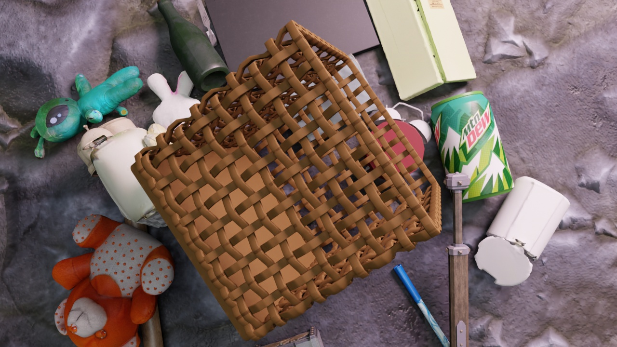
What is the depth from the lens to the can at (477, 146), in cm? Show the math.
Opposite edges: (453, 96), (485, 198)
True size across the view ≈ 15.2 cm
Apparent size = √((485 - 453)² + (198 - 96)²) = 107 px
Focal length ≈ 440 px
Distance from the camera = focal length · true size / apparent size = 440 · 15.2 / 107 = 62.5 cm
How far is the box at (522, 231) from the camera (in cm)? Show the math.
Opposite edges: (550, 187), (495, 283)
True size across the view ≈ 15.3 cm
Apparent size = √((550 - 495)² + (283 - 187)²) = 111 px
Distance from the camera = focal length · true size / apparent size = 440 · 15.3 / 111 = 60.6 cm
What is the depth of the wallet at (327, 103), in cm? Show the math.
Opposite edges: (294, 116), (361, 84)
True size across the view ≈ 11.1 cm
Apparent size = √((361 - 294)² + (116 - 84)²) = 74 px
Distance from the camera = focal length · true size / apparent size = 440 · 11.1 / 74 = 66.0 cm
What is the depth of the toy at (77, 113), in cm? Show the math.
Opposite edges: (30, 136), (141, 79)
True size across the view ≈ 18.5 cm
Apparent size = √((141 - 30)² + (136 - 79)²) = 125 px
Distance from the camera = focal length · true size / apparent size = 440 · 18.5 / 125 = 65.1 cm
